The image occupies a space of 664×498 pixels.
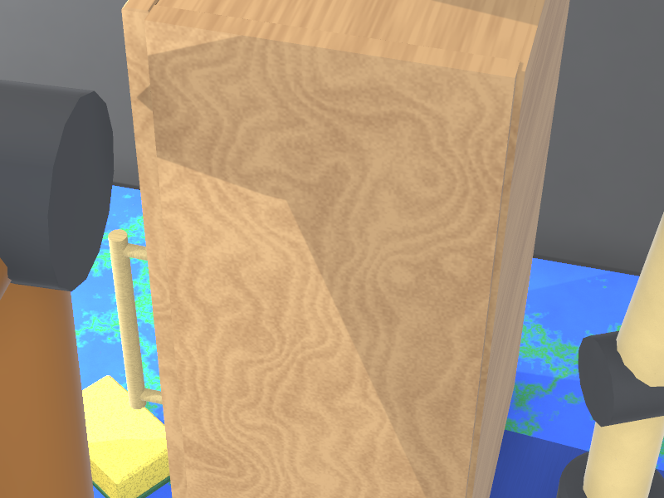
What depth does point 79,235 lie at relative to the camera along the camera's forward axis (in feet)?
2.164

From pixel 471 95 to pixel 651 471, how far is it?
0.453 metres

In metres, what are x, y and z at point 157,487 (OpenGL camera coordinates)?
(-0.133, -0.182, -1.069)

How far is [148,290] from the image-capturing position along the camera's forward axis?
1236 mm

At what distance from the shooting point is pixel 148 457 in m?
1.048

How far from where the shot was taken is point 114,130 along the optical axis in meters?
1.325

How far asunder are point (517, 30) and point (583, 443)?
0.537 metres

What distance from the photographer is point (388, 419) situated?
79.4 cm

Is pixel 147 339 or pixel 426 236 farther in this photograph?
pixel 147 339

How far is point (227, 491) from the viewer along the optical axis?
877 mm

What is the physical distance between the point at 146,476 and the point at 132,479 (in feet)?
0.048

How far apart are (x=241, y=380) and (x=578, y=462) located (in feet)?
1.153

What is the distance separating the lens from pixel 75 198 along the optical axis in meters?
0.647

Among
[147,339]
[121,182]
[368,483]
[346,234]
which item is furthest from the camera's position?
[121,182]

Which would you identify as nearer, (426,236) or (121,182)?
(426,236)

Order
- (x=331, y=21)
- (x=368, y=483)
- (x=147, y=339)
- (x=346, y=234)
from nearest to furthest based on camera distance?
1. (x=331, y=21)
2. (x=346, y=234)
3. (x=368, y=483)
4. (x=147, y=339)

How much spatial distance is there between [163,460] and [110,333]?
6.94 inches

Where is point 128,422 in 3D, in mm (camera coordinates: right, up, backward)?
(-156, -133, -1073)

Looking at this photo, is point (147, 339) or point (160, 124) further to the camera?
point (147, 339)

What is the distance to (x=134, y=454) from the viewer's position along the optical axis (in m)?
1.050

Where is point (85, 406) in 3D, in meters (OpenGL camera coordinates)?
(-0.191, -0.122, -1.085)

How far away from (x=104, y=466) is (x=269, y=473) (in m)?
0.229

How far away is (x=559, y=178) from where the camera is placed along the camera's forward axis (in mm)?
1233
